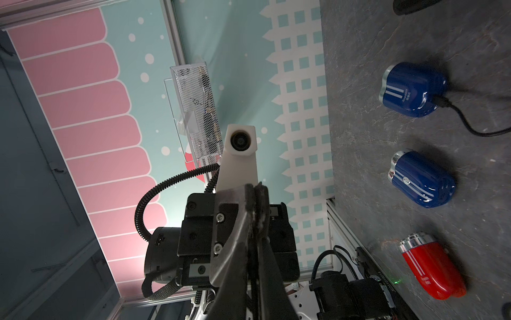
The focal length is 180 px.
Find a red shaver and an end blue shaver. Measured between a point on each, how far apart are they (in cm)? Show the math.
Red shaver: pixel (435, 271), depth ≈ 22.8 cm
End blue shaver: pixel (428, 184), depth ≈ 21.6 cm
Offset in the image plane ≈ 10.7 cm
Depth offset = 22.8 − 21.6 = 1.2 cm
Distance = √(offset in the image plane² + depth offset²) = √(10.7² + 1.2²) = 10.8 cm
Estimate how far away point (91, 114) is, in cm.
61.8
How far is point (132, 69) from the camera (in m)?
0.582
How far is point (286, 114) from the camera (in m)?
0.611
